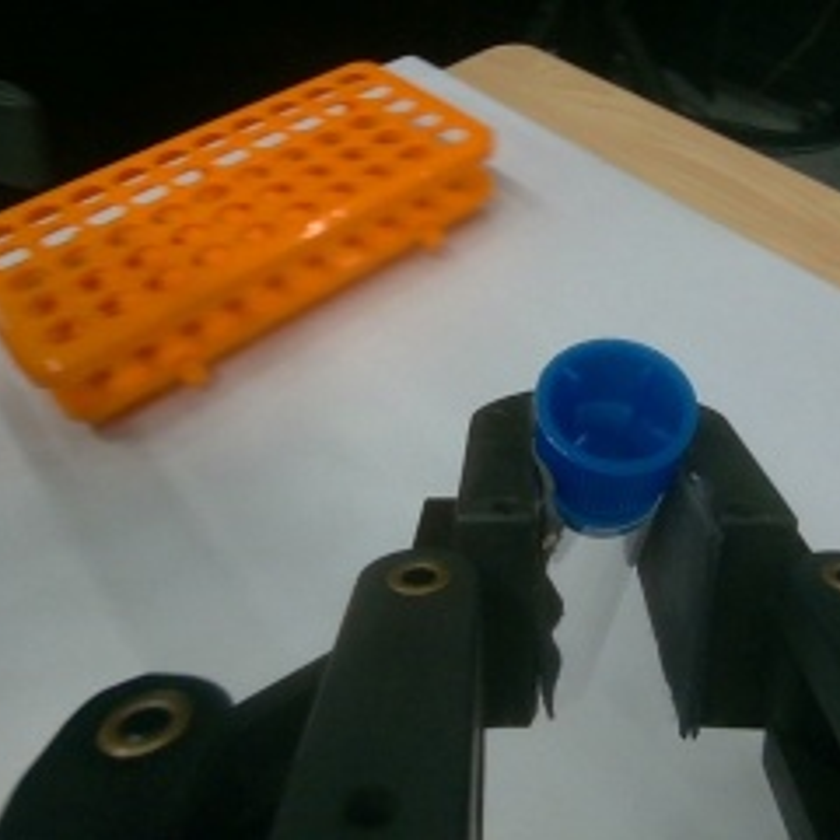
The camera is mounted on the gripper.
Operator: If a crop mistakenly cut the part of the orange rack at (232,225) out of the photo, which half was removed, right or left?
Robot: left
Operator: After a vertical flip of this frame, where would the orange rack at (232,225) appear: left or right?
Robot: left
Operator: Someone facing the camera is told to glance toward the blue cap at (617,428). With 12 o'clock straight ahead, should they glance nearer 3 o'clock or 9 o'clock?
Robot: 9 o'clock
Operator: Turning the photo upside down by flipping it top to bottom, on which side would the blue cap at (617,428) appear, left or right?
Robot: right
